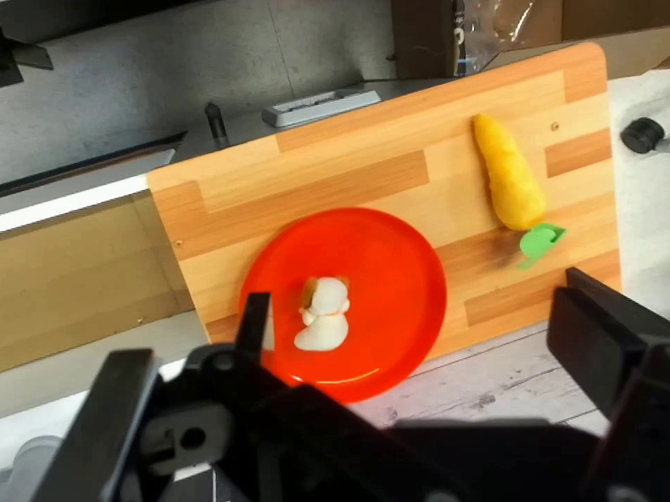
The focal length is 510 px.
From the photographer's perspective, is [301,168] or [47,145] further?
[47,145]

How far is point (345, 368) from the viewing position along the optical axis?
1.499 ft

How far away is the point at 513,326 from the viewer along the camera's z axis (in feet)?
1.613

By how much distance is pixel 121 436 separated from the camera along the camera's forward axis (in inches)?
3.23

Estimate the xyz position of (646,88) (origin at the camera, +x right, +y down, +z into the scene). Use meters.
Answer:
(0.628, -0.329, 1.045)

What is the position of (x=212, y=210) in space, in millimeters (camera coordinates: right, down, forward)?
(-100, -33, 415)

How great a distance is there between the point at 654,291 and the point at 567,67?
100.6 centimetres

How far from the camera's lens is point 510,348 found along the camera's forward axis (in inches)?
18.11

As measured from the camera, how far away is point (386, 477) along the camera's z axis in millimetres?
70

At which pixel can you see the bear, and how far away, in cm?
(325,316), 44.0 cm

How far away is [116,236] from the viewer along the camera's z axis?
1.622 feet

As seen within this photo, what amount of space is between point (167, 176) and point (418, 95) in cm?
21.1

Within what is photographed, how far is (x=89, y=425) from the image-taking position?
8.5 cm

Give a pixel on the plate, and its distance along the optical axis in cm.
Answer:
[397,293], 45.5 cm

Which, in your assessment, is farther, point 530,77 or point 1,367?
point 1,367

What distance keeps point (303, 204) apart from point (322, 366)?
0.477 ft

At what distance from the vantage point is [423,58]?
28.92 inches

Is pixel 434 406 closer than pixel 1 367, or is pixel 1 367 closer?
pixel 434 406

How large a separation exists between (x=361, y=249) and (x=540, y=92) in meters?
0.199
